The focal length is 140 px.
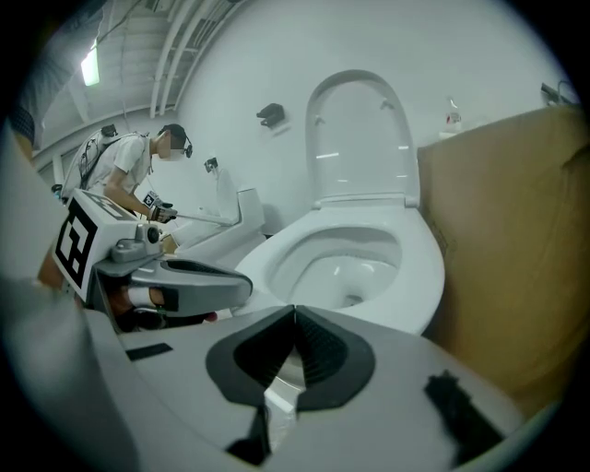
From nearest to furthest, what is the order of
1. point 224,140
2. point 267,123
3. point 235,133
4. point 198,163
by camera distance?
point 267,123, point 235,133, point 224,140, point 198,163

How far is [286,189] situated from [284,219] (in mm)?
282

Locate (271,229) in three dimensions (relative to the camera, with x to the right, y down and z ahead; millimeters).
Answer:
(-253, -69, 1402)

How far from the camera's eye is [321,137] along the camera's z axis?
0.48 m

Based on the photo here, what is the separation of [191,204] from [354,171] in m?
2.64

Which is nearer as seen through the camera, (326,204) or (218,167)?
(326,204)

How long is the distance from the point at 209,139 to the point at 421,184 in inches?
80.48

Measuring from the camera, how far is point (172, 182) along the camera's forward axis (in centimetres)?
181.1

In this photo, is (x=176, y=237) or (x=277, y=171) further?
(x=176, y=237)

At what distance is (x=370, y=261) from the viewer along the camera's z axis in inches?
16.39

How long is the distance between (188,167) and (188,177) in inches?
7.53

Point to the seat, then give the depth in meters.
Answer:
(359,138), 0.408 meters

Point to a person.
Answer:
[129,175]

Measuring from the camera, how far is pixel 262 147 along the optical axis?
992 mm

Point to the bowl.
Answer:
(416, 266)

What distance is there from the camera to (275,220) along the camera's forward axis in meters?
1.31

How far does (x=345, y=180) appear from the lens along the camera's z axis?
0.49m

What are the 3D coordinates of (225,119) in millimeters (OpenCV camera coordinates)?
(-705, -1160, 1051)

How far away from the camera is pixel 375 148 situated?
39.2cm

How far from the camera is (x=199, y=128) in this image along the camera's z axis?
1.36 metres
